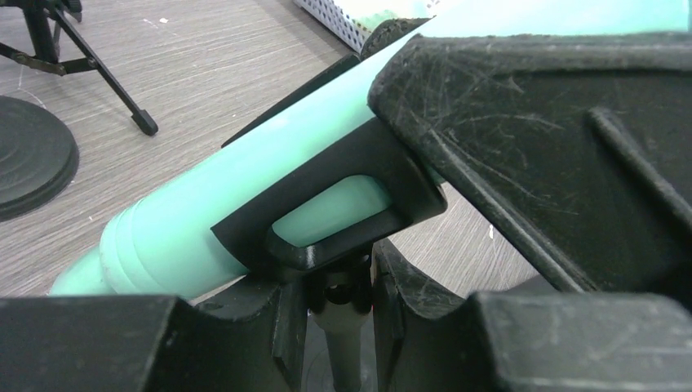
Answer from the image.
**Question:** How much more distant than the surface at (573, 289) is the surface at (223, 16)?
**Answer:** 39 cm

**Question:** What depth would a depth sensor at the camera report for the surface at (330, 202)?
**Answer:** 8 cm

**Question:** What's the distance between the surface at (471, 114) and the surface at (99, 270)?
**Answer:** 10 cm

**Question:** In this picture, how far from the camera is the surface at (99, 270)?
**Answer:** 9 cm

